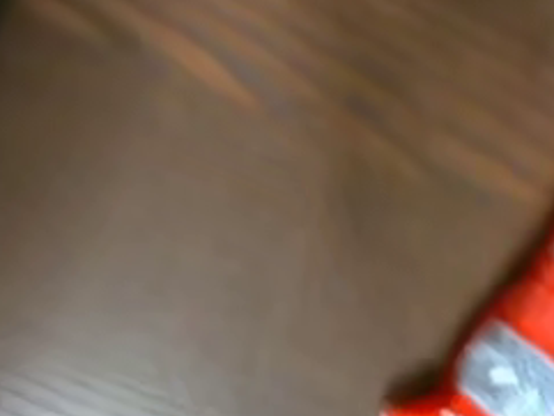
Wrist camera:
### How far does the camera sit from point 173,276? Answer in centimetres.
29.5

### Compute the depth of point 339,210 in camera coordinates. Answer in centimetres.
29.9

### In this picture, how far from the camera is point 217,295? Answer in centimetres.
29.5

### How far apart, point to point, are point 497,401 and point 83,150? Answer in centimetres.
17.9

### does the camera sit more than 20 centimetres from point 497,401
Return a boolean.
True

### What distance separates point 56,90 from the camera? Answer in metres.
0.298

